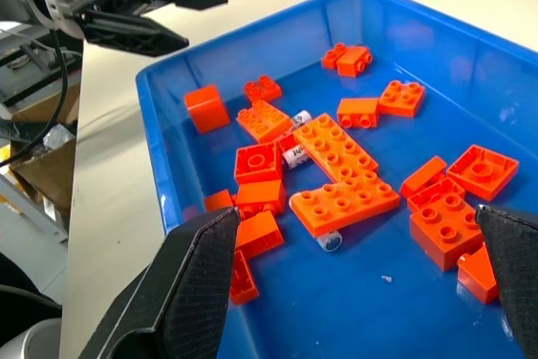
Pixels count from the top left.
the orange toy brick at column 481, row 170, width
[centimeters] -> 2.9
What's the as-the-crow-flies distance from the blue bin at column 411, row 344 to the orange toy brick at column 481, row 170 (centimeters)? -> 11.1
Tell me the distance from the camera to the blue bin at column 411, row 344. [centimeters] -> 17.3
